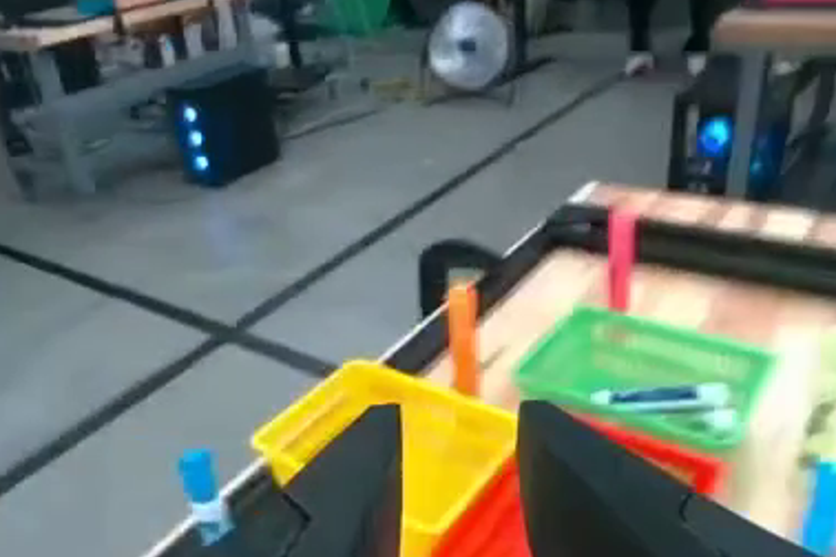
Measuring each object's horizontal distance from the right edge of the image, which is farther, the light-blue marker at pixel (834, 476) or the blue-capped marker at pixel (197, 460)?
Answer: the blue-capped marker
Moving leftward in the image from the blue-capped marker at pixel (197, 460), is the gripper heading toward or away from the light-blue marker at pixel (834, 476)?
Answer: away from
